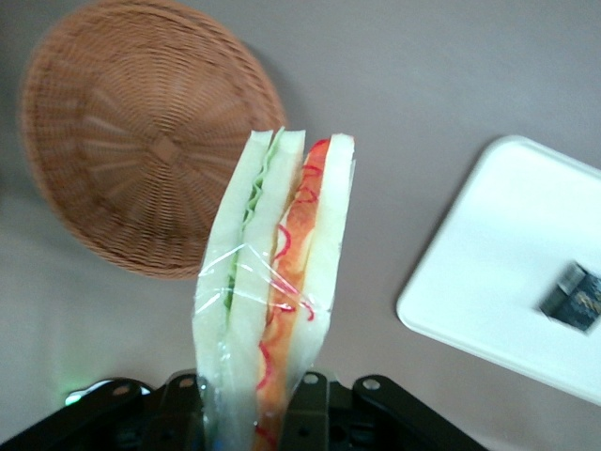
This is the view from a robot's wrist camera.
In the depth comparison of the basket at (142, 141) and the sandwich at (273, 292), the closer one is the sandwich.
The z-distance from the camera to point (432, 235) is 44.2 centimeters.
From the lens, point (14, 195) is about 47.2 centimeters away.
